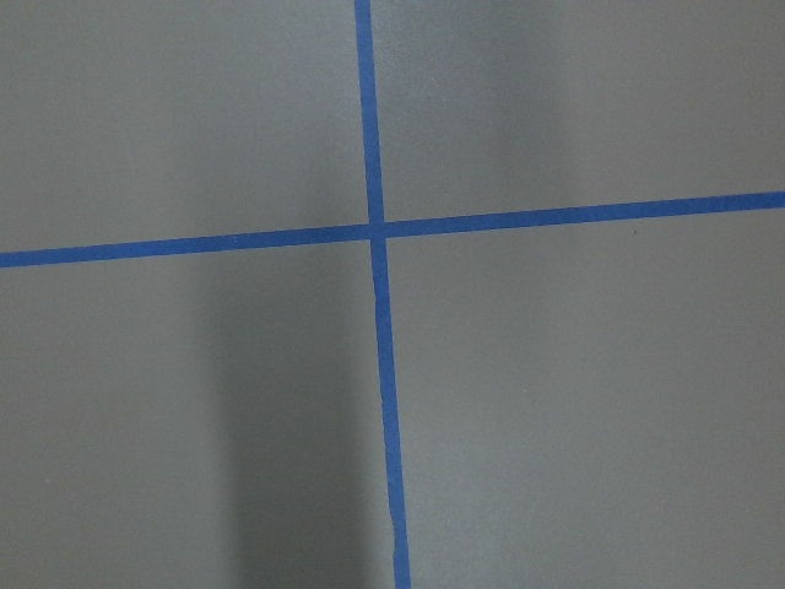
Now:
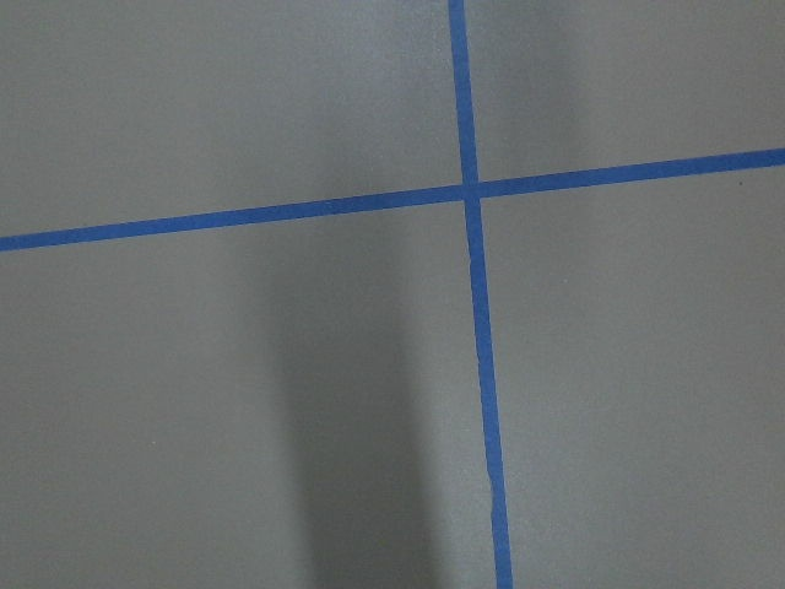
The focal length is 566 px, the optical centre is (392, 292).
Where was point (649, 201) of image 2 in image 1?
[548, 245]
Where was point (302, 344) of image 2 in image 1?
[205, 380]
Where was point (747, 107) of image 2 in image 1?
[641, 157]
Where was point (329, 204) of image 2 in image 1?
[236, 239]
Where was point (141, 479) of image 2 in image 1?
[36, 518]
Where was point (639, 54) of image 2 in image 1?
[540, 103]
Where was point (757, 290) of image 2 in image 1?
[650, 333]
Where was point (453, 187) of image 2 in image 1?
[360, 226]
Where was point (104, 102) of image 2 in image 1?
[10, 130]
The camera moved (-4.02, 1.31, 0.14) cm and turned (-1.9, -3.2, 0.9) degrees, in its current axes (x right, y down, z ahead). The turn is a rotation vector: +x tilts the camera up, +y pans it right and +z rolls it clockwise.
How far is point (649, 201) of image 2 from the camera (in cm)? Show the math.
Match in image 1: (548, 245)
Lens distortion: small
With the camera's turn undone = (548, 245) rotated by (1.9, 3.2, -0.9) degrees = (582, 222)
Parallax in x = 582 − 649 = -67 px
Pixels from centre = 582 − 392 = 190 px
Depth = (focal length × move right − pixels from centre × move ahead) / parallax = (566 × (-4.02) − 190 × 0.14) / (-67) = (-2275.32 − 26.6) / (-67) = -2301.92 / (-67) = 34.4 cm
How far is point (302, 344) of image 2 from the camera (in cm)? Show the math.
Match in image 1: (205, 380)
Lens distortion: small
With the camera's turn undone = (205, 380) rotated by (1.9, 3.2, -0.9) degrees = (241, 362)
Parallax in x = 241 − 302 = -61 px
Pixels from centre = 241 − 392 = -151 px
Depth = (focal length × move right − pixels from centre × move ahead) / parallax = (566 × (-4.02) − (-151) × 0.14) / (-61) = (-2275.32 − (-21.14)) / (-61) = -2254.18 / (-61) = 37.0 cm
